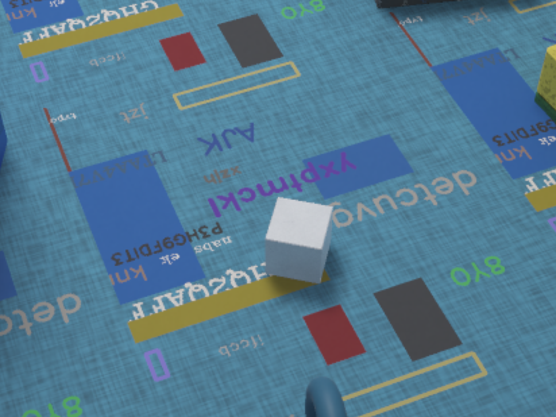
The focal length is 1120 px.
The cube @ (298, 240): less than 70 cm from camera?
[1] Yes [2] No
1
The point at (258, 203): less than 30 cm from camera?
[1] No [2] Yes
1
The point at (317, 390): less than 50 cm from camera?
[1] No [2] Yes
2
